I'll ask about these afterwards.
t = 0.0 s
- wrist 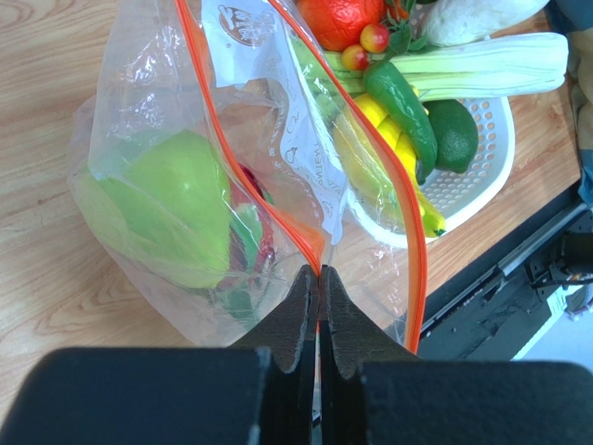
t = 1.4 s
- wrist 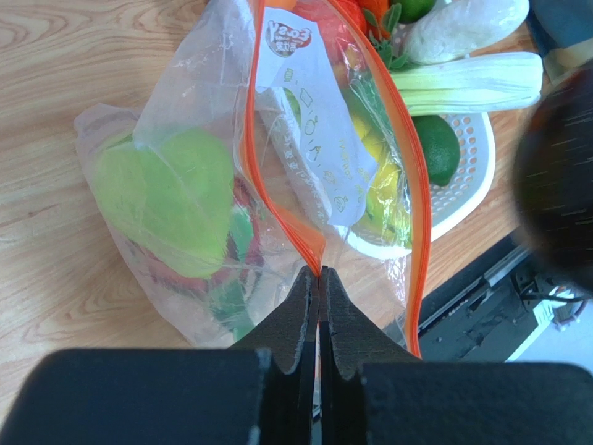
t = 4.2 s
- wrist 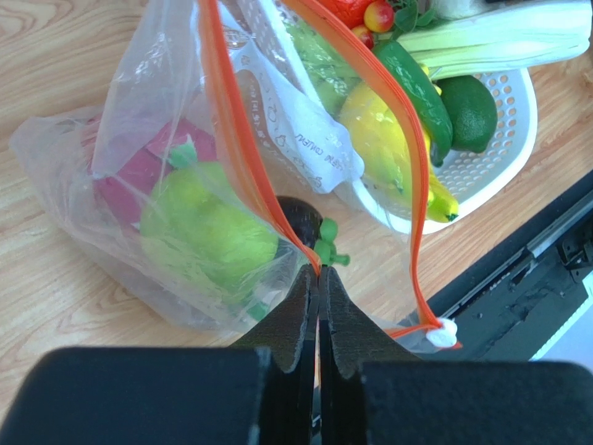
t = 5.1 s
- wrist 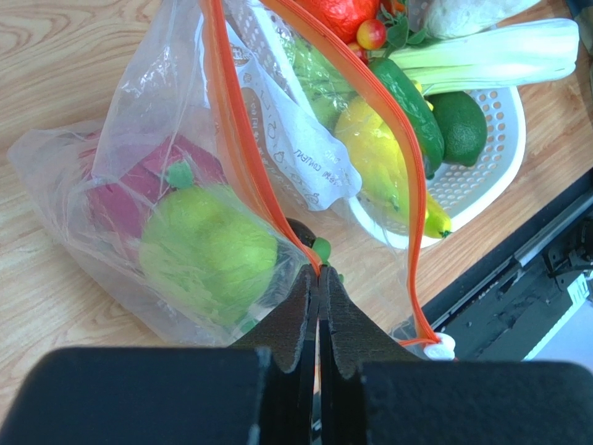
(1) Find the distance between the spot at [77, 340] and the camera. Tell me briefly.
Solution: I'd estimate 0.310 metres.
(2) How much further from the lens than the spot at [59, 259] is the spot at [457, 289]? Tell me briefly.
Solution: by 0.174 metres
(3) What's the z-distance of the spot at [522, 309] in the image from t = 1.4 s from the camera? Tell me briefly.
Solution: It's 0.573 metres away.
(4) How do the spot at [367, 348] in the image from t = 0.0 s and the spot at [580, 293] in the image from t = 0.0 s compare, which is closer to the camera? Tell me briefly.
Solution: It's the spot at [367, 348] in the image from t = 0.0 s.
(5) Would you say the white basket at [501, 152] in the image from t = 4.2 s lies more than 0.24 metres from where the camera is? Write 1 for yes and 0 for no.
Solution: 1
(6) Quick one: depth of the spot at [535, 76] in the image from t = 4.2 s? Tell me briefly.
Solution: Depth: 0.520 metres.
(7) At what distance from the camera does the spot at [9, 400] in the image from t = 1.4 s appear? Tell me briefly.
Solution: Roughly 0.297 metres.
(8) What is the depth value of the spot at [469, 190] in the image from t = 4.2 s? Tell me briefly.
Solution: Estimated at 0.367 metres.
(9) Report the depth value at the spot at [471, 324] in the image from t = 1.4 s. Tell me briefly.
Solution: Depth: 0.522 metres.
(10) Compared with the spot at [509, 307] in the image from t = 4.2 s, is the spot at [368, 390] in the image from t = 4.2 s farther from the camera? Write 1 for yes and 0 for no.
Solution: 0
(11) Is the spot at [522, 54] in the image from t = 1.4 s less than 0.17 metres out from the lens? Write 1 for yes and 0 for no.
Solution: 0
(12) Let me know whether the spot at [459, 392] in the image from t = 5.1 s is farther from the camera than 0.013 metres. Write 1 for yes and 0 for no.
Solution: 1
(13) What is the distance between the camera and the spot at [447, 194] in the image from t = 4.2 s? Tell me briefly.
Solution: I'd estimate 0.297 metres.
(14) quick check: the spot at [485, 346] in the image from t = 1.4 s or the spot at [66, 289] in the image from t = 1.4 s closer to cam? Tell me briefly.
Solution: The nearer one is the spot at [66, 289] in the image from t = 1.4 s.
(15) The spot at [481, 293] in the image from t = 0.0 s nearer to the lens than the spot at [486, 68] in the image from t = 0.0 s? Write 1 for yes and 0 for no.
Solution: 0
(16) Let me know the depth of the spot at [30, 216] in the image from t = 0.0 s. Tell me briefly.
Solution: It's roughly 0.293 metres from the lens.
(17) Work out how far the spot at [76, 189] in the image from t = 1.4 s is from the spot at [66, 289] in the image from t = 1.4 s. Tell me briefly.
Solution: Around 0.077 metres, point to point.
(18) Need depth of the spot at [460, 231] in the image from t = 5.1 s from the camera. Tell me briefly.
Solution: 0.479 metres, roughly.
